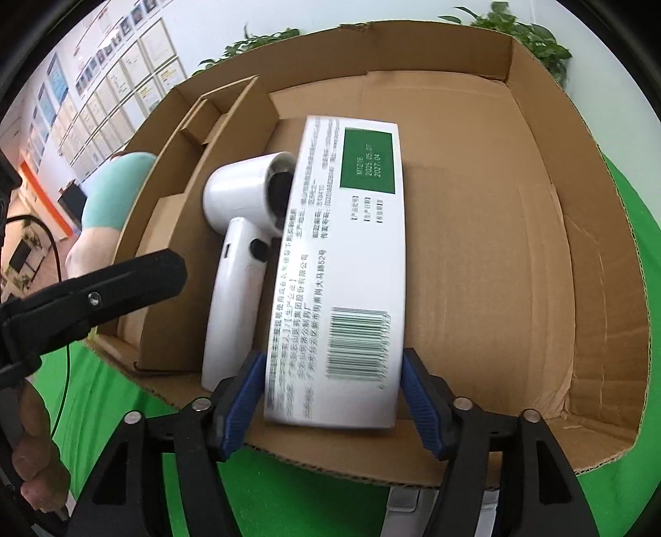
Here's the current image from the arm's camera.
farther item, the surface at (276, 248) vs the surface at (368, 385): surface at (276, 248)
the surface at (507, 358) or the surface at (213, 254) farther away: surface at (213, 254)
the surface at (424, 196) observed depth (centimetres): 16.1
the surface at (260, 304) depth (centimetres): 16.6
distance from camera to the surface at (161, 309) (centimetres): 13.3
